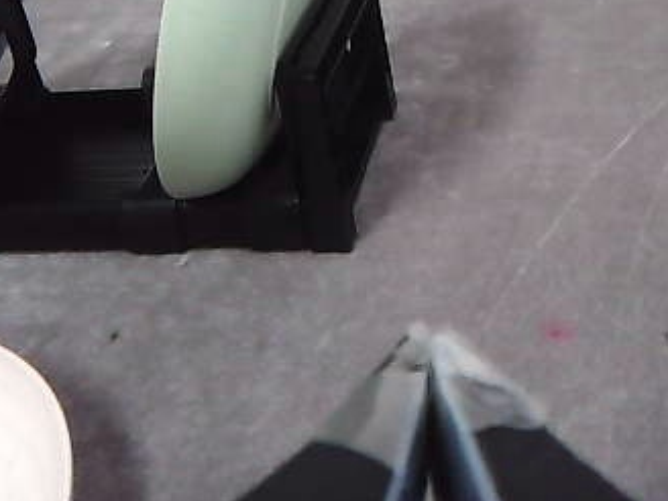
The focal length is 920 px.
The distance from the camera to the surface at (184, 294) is 36.2 cm.
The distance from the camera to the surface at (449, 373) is 11.4 cm.
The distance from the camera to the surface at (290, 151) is 34.7 cm.
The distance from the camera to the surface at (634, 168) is 37.2 cm.
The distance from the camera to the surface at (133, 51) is 56.6 cm.
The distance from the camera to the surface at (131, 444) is 30.5 cm.
